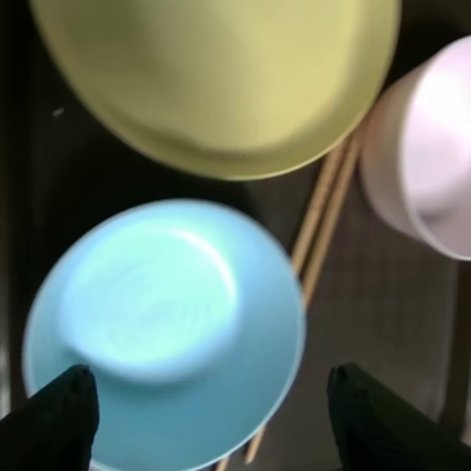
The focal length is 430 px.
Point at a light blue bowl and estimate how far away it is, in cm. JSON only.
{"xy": [168, 306], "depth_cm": 22.3}
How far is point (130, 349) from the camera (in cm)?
21.9
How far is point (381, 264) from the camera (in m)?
0.270
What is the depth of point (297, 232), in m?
0.245
